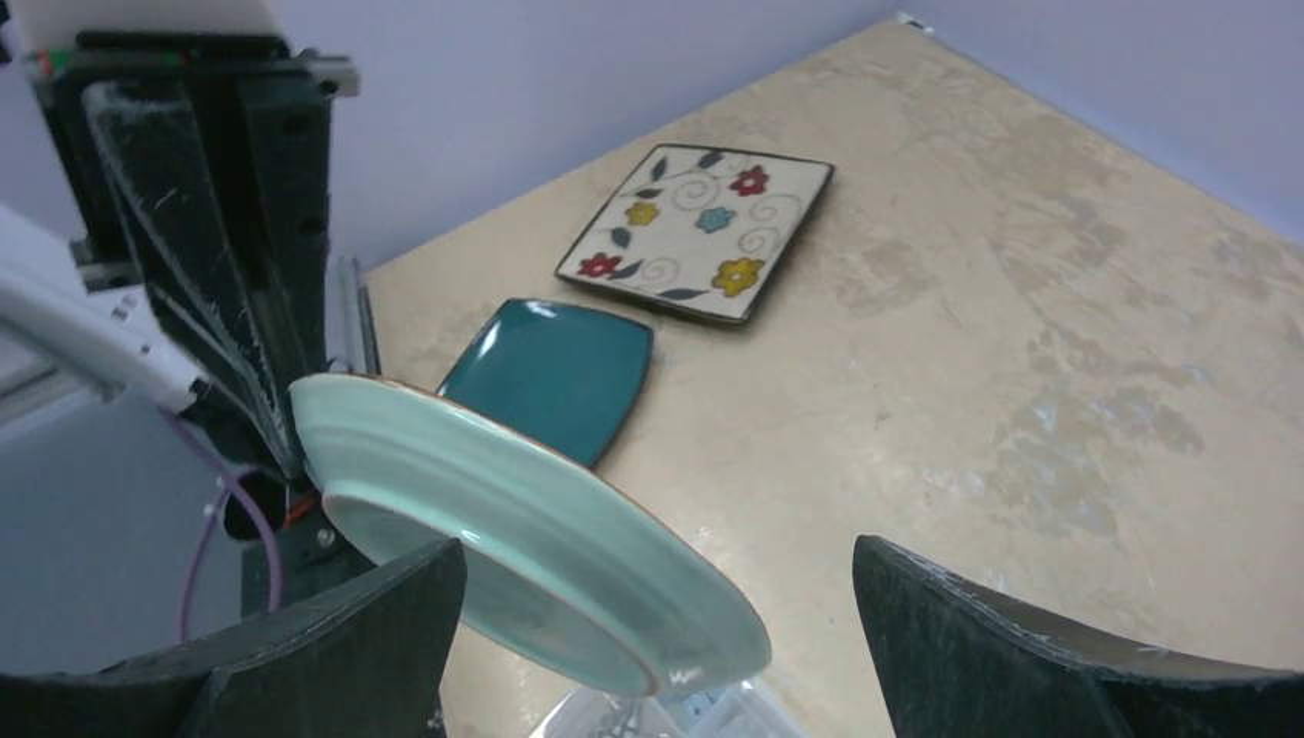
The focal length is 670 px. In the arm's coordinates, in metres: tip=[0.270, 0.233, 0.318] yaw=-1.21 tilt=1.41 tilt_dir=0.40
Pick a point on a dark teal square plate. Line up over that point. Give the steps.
Dark teal square plate: at (549, 369)
Where the gripper would land: (695, 607)
Offset right in the picture ≈ -0.168 m
Offset up in the picture ≈ 0.305 m
Picture right, in the arm's axes = (cos(yaw), sin(yaw)) = (cos(-1.21), sin(-1.21)) = (0.353, -0.936)
Picture up, in the arm's axes = (-sin(yaw), cos(yaw)) = (0.936, 0.353)
Move = offset right · picture right + offset up · picture up = -0.168 · (0.353, -0.936) + 0.305 · (0.936, 0.353) = (0.226, 0.265) m
New position = tip + move = (0.270, 0.233) + (0.226, 0.265) = (0.496, 0.498) m
Distance to move = √(0.226² + 0.265²) = 0.348 m
Already lined up (within 0.02 m)? 0.348 ≥ 0.02, so no
